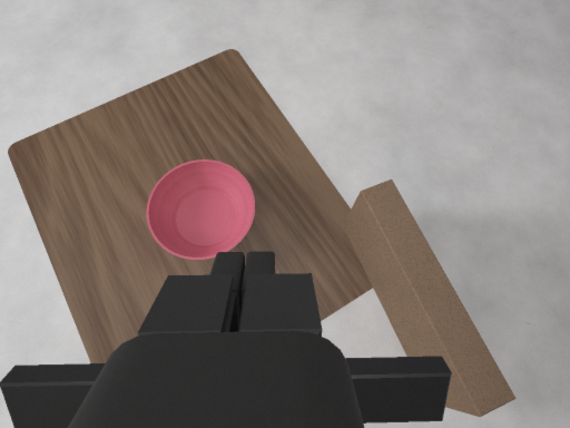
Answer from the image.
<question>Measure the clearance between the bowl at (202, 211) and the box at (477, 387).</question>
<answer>3.1 inches</answer>
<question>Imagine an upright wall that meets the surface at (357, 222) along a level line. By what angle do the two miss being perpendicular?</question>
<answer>90°</answer>
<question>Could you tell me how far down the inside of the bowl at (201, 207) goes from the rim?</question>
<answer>0.9 inches</answer>
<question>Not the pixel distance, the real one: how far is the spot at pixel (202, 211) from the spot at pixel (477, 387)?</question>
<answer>9.6 inches</answer>
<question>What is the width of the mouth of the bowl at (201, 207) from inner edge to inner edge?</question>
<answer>3.4 inches</answer>
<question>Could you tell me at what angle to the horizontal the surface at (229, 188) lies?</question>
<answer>49°</answer>
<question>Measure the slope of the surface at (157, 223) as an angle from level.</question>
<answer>58°</answer>
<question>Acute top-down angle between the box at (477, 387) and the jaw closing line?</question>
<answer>69°</answer>
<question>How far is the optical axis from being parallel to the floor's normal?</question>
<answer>21°</answer>
